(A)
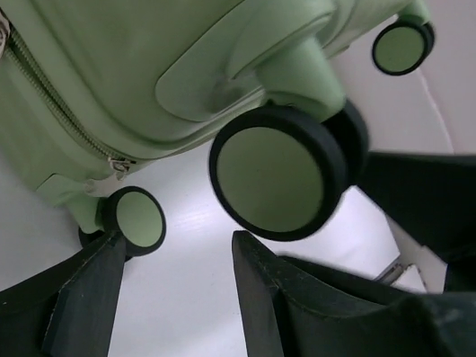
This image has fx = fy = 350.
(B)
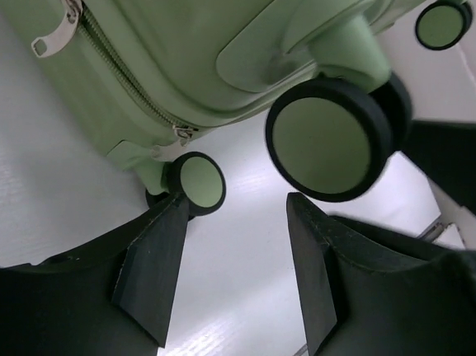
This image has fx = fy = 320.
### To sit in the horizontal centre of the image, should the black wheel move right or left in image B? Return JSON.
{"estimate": "left"}

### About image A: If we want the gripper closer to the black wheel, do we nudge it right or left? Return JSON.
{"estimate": "right"}

